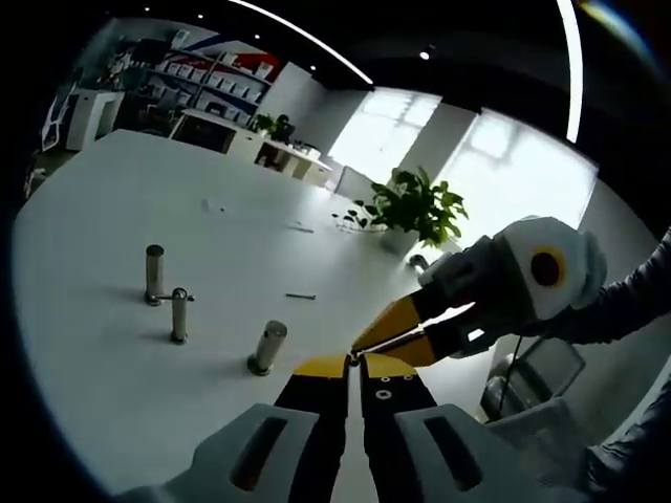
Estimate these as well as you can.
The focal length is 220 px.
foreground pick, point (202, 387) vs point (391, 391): point (391, 391)
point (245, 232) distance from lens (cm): 40
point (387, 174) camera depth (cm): 324
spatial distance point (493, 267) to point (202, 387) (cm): 26
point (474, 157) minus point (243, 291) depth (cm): 202
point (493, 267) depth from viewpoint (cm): 14
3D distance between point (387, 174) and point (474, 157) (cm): 137
